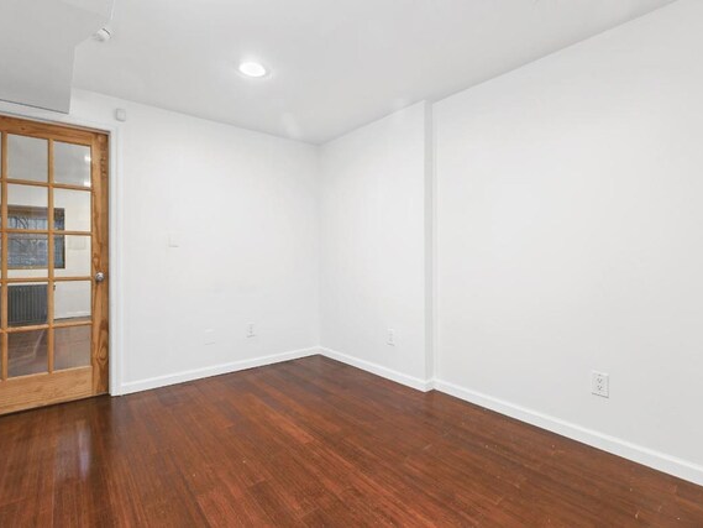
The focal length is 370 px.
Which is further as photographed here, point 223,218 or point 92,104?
point 223,218

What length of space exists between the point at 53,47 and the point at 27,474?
2247mm

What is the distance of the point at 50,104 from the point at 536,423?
13.3 ft

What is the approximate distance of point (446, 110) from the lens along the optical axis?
2962 mm

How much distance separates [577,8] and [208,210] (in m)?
3.12

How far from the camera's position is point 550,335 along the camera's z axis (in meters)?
2.34

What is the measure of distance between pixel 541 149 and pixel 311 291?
9.06 feet

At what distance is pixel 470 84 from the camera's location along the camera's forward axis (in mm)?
2735

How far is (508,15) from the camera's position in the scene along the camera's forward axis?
1951 mm

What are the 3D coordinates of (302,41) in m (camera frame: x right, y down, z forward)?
(-0.30, -1.34, 2.22)

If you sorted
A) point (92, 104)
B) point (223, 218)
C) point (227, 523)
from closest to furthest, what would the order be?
point (227, 523) < point (92, 104) < point (223, 218)

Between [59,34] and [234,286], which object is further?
[234,286]

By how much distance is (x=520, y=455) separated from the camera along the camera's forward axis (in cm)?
205

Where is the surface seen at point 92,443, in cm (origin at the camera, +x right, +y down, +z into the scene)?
(-159, 110, 229)

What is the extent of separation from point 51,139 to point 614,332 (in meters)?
4.15

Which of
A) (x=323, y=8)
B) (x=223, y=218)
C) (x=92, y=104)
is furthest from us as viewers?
(x=223, y=218)

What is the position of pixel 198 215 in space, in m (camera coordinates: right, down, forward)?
(-1.42, -0.45, 3.44)

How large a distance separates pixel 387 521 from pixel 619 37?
2779 mm

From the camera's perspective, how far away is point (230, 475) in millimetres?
1941

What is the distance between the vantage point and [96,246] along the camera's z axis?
3049mm

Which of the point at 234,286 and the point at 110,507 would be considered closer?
the point at 110,507

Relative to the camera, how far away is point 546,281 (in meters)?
2.35

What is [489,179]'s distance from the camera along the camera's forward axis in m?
2.66
